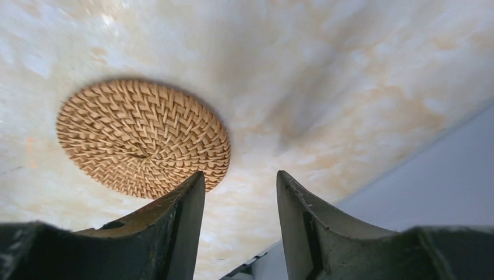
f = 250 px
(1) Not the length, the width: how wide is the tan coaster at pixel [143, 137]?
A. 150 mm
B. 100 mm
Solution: B
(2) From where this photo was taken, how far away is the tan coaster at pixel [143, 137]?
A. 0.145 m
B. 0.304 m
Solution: A
